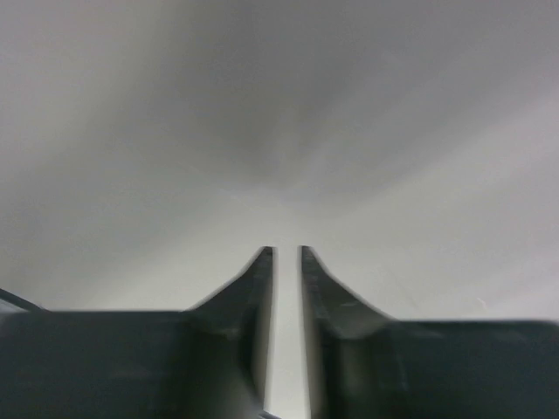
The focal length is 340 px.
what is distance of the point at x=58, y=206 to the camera 166 millimetres.
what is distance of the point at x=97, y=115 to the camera 139 millimetres.
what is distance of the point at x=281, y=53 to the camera 130 millimetres.
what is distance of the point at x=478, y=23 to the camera 129 millimetres.
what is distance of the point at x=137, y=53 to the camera 126 millimetres.
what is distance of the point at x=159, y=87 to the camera 134 millimetres.
